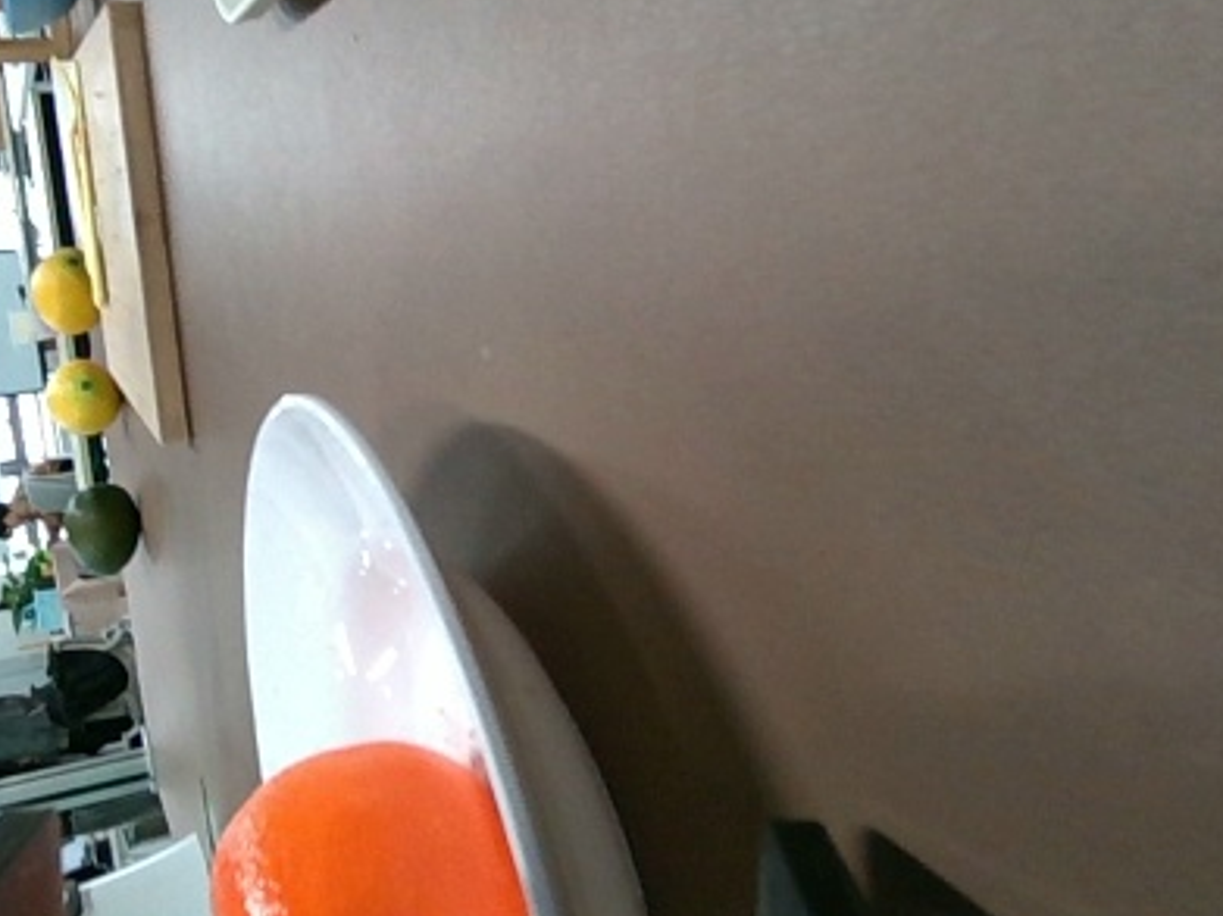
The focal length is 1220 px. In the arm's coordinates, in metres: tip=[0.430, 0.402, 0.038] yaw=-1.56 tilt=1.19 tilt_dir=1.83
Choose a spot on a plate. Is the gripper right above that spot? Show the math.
Plate: pixel (570, 905)
Where the gripper would land: (594, 796)
Offset right in the picture ≈ 0.019 m
Offset up in the picture ≈ 0.001 m
Picture right, in the arm's axes = (cos(yaw), sin(yaw)) = (cos(-1.56), sin(-1.56)) = (0.011, -1.000)
Picture up, in the arm's axes = (-sin(yaw), cos(yaw)) = (1.000, 0.011)
Move = offset right * picture right + offset up * picture up = 0.019 * (0.011, -1.000) + 0.001 * (1.000, 0.011) = (0.001, -0.019) m
Target = tip + move = (0.430, 0.402) + (0.001, -0.019) = (0.431, 0.383) m
Distance to move = sqrt(0.001^2 + (-0.019)^2) = 0.019 m
Lined up (within 0.02 m)? 0.019 < 0.02, so yes
